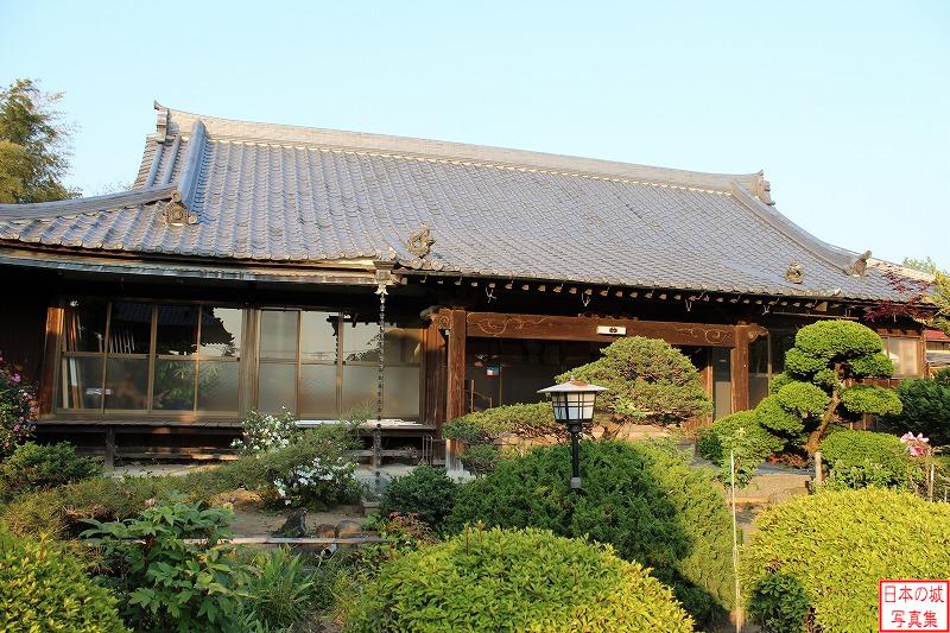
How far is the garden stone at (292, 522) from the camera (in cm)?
682.0
